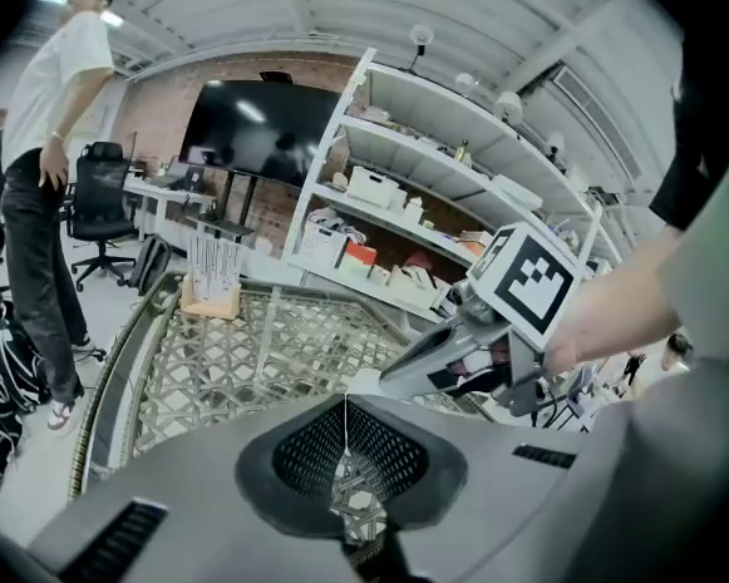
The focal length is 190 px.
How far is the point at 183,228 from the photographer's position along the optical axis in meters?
1.56

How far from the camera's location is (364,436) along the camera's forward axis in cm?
8.2

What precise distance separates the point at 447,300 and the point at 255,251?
181.0 cm

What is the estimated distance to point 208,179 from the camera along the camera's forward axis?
1.42m

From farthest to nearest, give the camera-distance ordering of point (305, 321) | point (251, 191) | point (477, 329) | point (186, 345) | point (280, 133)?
point (251, 191) > point (280, 133) > point (305, 321) > point (186, 345) > point (477, 329)

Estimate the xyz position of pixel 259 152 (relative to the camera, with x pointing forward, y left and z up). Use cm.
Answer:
(102.4, 70.1, 97.4)

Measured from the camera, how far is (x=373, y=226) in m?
1.63

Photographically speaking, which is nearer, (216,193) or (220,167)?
(220,167)

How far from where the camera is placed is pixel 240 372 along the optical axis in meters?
0.23

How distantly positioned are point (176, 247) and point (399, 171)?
2547 millimetres

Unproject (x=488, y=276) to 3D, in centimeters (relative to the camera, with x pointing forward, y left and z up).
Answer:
(12.1, -8.7, 1.1)

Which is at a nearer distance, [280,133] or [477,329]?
[477,329]

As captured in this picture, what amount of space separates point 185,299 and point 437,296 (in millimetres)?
1132

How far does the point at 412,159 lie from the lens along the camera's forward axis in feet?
3.48

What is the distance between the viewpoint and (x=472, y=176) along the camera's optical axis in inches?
35.82

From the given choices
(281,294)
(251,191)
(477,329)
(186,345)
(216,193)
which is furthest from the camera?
(216,193)

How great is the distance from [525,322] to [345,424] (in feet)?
0.43

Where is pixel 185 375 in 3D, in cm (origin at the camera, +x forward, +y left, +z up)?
(17.6, 23.9, -11.1)

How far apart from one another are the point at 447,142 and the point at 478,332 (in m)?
1.85

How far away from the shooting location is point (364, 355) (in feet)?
1.33

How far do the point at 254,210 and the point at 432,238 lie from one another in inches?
64.18

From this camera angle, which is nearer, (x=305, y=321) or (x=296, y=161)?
(x=305, y=321)

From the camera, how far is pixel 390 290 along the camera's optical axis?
1189 millimetres
